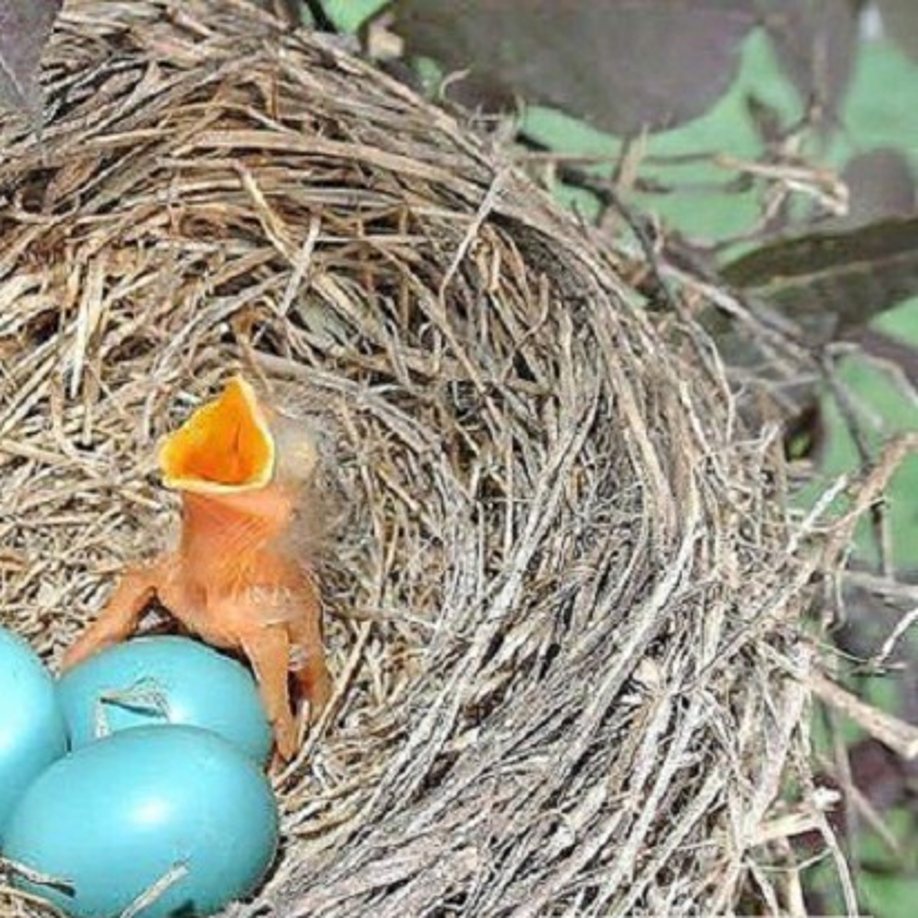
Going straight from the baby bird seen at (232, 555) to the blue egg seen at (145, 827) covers 4.7cm.
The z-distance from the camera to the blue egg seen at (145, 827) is 30.4cm.
